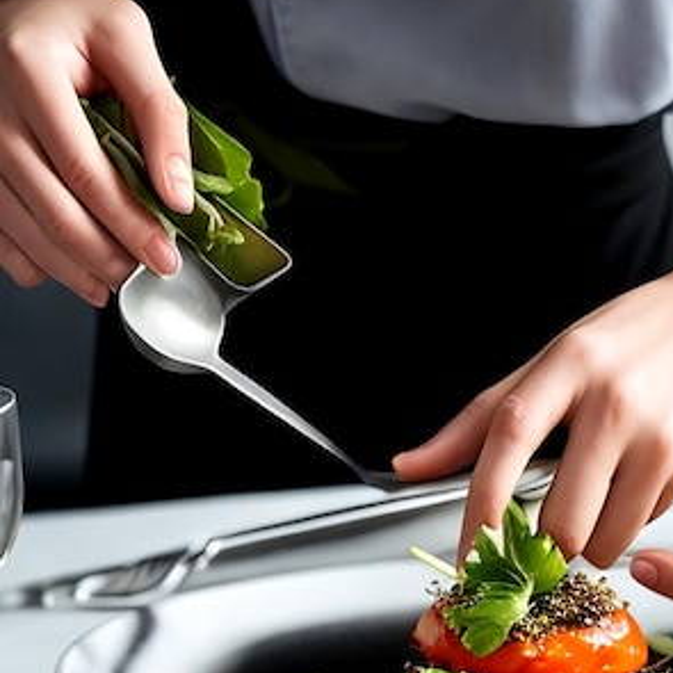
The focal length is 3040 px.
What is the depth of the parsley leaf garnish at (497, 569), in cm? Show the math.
Opposite edges: (548, 537), (456, 636)
Physical size ≈ 4.7 cm
Apparent size = √((548 - 456)² + (636 - 537)²) = 135 px
Depth = focal length · physical size / apparent size = 3040 · 4.7 / 135 = 105.8 cm
